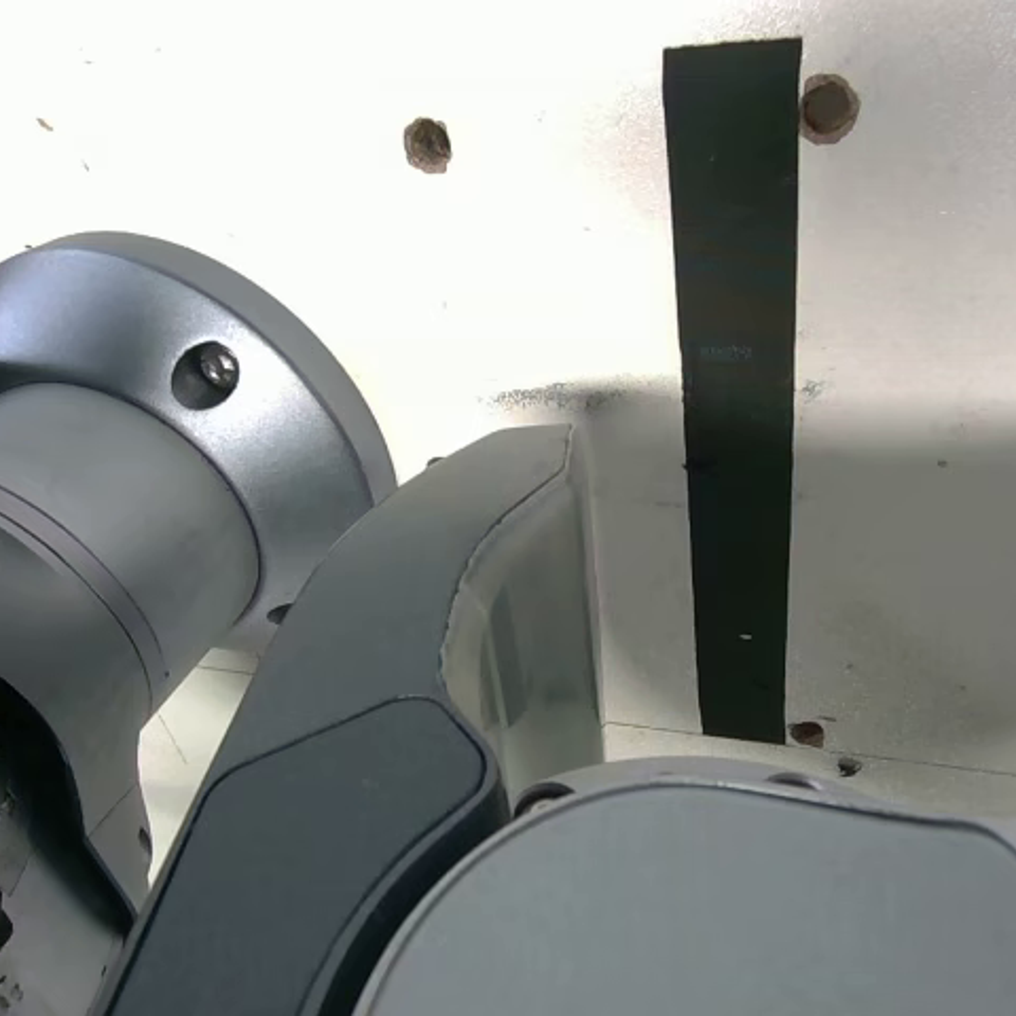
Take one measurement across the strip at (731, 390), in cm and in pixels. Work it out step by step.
Physical size ≈ 1.9 cm
Endpoints: (684, 390), (792, 391)
Size in pixels = sqrt((792 - 684)^2 + (391 - 390)^2) = 108 px
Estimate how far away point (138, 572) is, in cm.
14.3
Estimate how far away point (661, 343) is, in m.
0.148
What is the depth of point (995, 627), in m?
0.164
